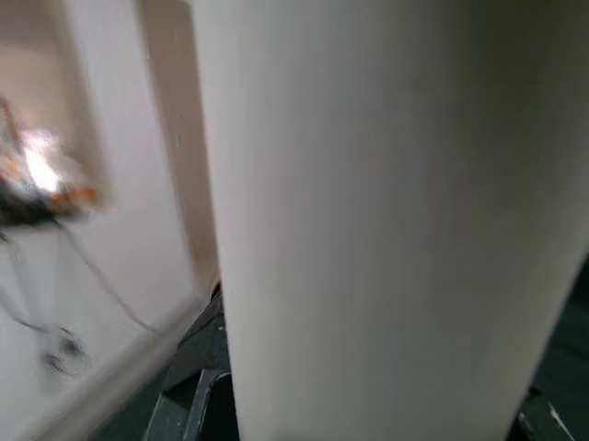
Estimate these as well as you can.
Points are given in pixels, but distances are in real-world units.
As the crow flies, point (406, 183) to point (350, 239) is 0.9 cm.
From where the picture was taken, point (265, 30) is about 4.2 cm away.
From the viewpoint of this photo, point (219, 374) is 6.1 cm away.
Looking through the camera, point (480, 31) is about 3.7 cm away.
In camera coordinates, point (350, 239) has a depth of 4.5 cm.
The estimated depth of point (406, 183) from the camera is 4.2 cm.
The distance from the camera to point (503, 311) comes out to 5.0 cm.
